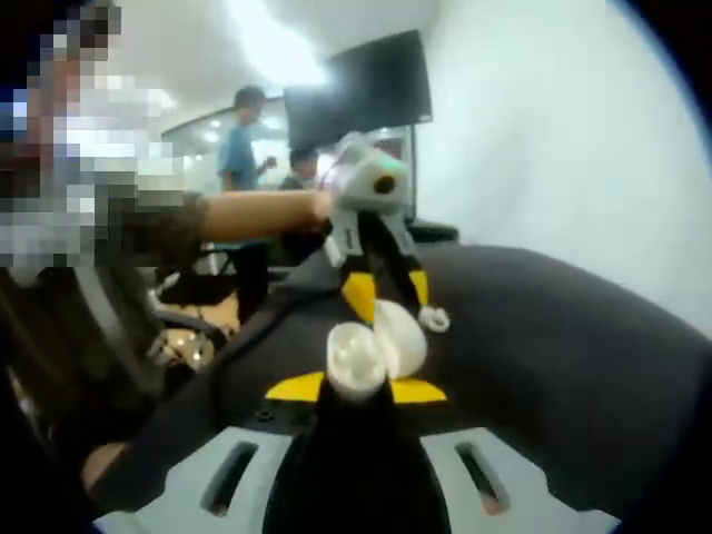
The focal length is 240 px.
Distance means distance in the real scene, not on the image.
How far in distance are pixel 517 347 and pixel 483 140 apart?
1.095 metres

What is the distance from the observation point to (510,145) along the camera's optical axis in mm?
691

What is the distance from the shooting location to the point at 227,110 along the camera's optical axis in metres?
2.295

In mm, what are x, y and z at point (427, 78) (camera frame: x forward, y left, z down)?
(506, -209, -566)

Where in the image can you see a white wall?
(557, 145)

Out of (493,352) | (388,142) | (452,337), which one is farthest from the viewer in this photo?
(388,142)

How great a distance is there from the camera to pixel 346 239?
0.237 meters

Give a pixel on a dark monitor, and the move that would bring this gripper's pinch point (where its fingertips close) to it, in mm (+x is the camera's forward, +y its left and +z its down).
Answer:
(362, 83), offset (497, -6, -690)

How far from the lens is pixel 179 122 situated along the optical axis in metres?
2.278

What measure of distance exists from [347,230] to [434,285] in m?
0.159

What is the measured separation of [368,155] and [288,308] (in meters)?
0.186

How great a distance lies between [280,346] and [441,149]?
1.690 meters

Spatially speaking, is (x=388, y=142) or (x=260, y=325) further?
(x=388, y=142)

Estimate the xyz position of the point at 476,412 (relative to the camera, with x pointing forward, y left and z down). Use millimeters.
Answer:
(103, -67, 81)

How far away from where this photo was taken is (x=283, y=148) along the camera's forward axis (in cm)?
255.5

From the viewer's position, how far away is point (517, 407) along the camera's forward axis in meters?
0.098

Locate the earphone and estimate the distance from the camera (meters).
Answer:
(434,319), 0.213 meters

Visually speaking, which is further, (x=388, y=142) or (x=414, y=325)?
(x=388, y=142)

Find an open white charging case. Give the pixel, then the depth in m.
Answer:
(362, 350), 0.112 m

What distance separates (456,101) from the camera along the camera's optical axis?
3.414 ft

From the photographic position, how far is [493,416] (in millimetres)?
97
